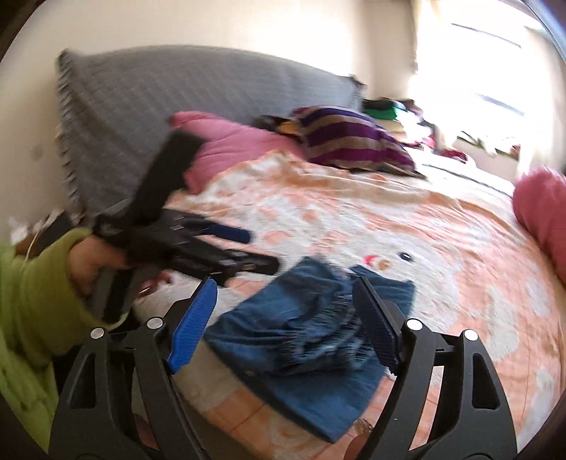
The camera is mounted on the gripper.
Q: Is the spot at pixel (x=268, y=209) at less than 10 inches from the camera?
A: No
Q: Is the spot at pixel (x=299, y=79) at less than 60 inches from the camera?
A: Yes
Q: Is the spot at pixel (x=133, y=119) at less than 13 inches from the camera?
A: No
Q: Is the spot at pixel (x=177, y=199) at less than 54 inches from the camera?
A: Yes
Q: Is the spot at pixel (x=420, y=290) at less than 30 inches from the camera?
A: Yes
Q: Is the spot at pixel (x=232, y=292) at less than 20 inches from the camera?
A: Yes
